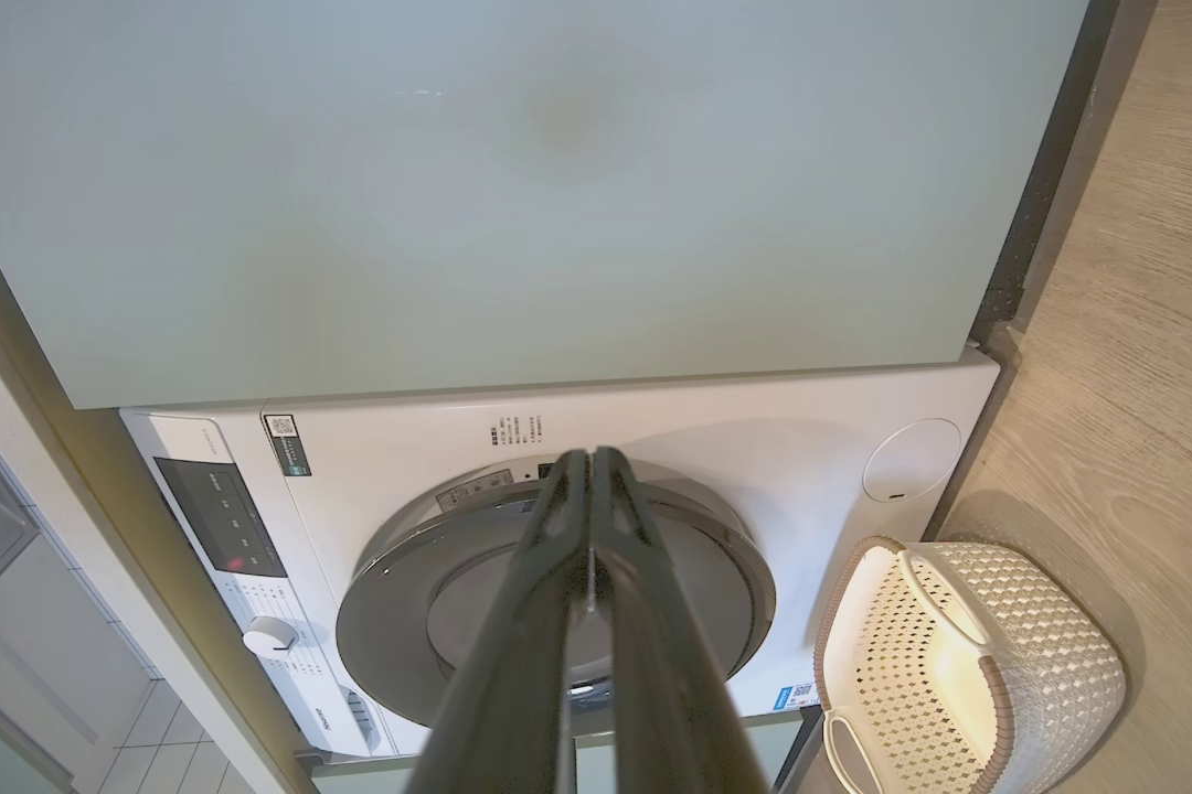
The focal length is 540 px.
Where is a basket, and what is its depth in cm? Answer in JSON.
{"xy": [1018, 671], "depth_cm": 39.2}
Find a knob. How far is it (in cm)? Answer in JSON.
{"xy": [272, 635], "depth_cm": 58.2}
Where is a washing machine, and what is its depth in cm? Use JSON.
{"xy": [350, 500], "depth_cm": 49.5}
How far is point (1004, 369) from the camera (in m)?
0.531
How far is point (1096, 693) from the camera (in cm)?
39.9
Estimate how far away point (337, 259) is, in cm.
38.2
